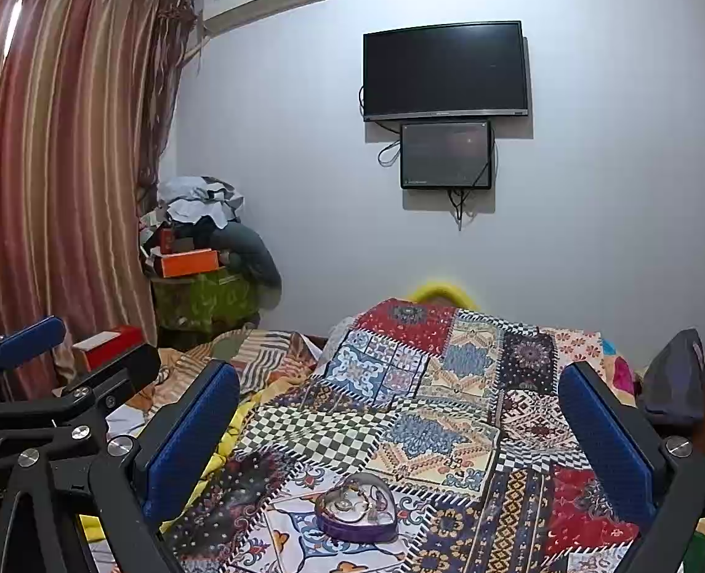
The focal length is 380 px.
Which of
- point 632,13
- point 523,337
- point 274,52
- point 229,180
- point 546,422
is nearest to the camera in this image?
point 546,422

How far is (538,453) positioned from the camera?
530 millimetres

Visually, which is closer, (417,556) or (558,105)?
(417,556)

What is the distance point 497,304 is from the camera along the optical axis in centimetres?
163.3

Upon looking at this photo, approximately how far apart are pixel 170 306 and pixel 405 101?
1522mm

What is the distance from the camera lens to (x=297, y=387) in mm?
913

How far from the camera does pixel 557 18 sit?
1174mm

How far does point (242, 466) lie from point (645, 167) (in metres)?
1.733

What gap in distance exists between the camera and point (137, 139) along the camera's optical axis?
186.5 centimetres

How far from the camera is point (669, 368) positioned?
46.27 inches

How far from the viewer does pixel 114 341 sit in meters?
1.193

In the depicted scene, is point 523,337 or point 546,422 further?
point 523,337

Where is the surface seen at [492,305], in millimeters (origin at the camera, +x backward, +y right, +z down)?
(-1647, 631, 91)

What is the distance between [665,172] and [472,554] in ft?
5.370

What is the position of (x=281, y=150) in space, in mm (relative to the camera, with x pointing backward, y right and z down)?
(-1887, -387, -703)

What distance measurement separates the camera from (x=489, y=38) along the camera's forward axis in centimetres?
127.7

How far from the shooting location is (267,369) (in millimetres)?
1227

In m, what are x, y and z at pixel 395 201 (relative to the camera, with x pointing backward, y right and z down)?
(-1.708, 0.195, -0.390)

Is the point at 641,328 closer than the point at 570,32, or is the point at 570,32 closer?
the point at 570,32

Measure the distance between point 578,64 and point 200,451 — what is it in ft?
5.847

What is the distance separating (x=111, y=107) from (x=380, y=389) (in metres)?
2.007

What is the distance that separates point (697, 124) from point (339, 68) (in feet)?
5.695

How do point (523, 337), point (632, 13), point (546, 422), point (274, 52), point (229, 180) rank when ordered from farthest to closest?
point (229, 180)
point (274, 52)
point (632, 13)
point (523, 337)
point (546, 422)
